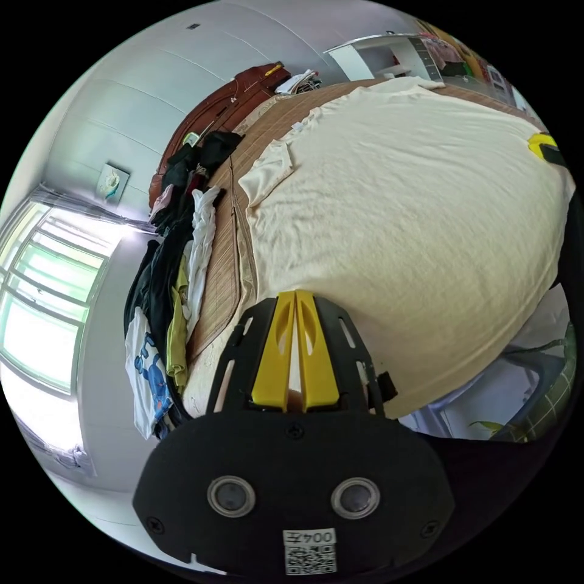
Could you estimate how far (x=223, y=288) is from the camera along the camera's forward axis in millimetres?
351

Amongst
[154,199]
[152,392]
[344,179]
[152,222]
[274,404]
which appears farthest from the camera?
[154,199]

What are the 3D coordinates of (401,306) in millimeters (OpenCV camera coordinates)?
(76, 7, 108)

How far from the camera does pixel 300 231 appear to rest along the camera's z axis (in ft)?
0.787

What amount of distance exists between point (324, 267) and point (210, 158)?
1596 millimetres

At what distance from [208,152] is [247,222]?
4.563 feet

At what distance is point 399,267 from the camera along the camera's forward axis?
0.381 feet

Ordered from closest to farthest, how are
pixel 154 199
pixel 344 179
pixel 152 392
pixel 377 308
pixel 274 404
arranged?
1. pixel 274 404
2. pixel 377 308
3. pixel 344 179
4. pixel 152 392
5. pixel 154 199

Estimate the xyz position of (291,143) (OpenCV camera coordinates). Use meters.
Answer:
(-0.007, -0.448, 0.385)

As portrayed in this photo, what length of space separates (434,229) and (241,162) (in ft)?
3.013

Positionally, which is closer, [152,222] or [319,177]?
[319,177]

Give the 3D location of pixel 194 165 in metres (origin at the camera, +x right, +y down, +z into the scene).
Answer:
(-0.859, -1.134, 1.079)

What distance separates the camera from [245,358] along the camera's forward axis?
7.5cm

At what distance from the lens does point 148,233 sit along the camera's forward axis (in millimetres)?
1712

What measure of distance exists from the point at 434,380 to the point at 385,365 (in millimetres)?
39

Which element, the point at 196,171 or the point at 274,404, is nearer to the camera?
the point at 274,404

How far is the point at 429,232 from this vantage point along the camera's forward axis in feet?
0.345

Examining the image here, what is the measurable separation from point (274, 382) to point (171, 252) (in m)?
0.626

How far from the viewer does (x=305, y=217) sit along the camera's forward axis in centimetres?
24.4

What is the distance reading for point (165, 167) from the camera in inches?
51.93

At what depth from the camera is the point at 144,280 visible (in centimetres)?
56.7

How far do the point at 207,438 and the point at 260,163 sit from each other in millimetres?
642

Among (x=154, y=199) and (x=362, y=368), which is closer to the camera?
(x=362, y=368)
